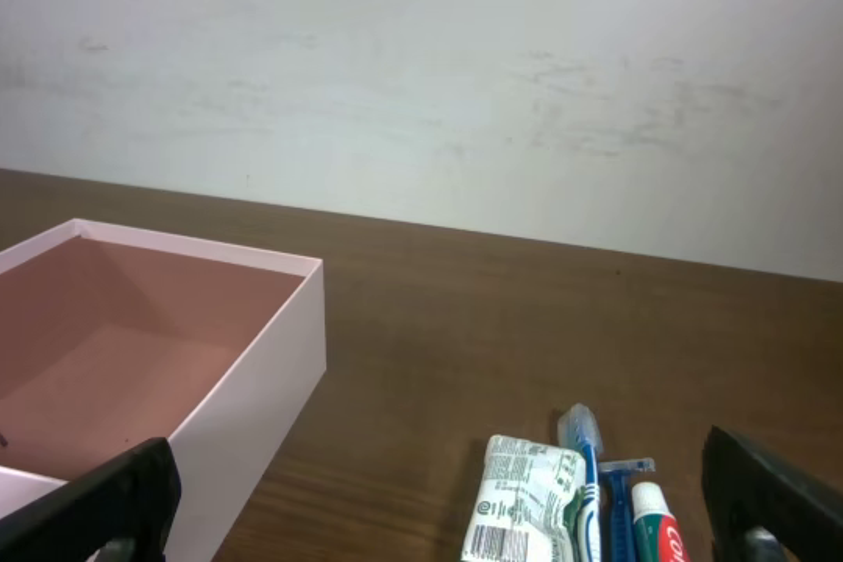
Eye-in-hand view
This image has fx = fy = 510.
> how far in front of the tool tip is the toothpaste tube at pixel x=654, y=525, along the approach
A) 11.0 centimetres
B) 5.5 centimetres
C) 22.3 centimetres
A)
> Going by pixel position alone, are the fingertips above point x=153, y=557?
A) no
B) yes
B)
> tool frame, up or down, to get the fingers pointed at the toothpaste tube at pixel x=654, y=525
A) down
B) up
A)
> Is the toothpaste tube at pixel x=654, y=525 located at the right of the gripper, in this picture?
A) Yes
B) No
A)
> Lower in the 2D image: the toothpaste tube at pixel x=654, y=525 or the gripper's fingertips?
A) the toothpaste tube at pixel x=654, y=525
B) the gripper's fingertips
A)
